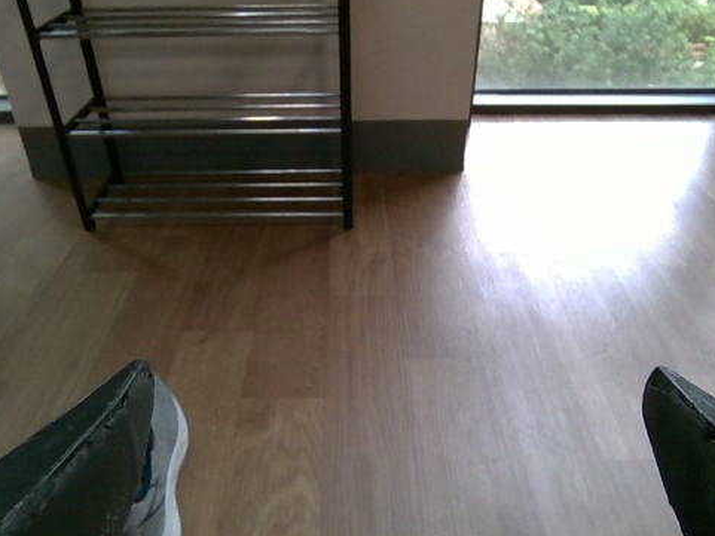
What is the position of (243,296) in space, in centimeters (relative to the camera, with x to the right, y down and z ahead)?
(-18.2, 4.5, 94.2)

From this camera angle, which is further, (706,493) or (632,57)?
(632,57)

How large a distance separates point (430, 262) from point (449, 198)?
23.2cm

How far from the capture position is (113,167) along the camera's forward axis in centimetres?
126.1

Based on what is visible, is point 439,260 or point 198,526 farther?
point 439,260

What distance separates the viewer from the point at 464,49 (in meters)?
1.10

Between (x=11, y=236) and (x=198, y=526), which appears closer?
(x=198, y=526)

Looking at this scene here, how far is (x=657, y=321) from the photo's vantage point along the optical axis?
88.3 cm

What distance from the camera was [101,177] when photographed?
1287mm

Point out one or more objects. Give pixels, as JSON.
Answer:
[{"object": "rack", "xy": [216, 109]}]

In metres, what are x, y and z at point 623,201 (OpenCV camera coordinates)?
(0.532, -0.134, 1.181)

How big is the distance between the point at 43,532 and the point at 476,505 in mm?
639

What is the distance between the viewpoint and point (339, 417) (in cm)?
74.1

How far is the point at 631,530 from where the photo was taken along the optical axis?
61.9 centimetres

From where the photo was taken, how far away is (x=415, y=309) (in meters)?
0.91

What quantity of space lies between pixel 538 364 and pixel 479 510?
245 millimetres

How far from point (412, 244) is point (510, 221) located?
20.4cm

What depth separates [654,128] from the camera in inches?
57.98
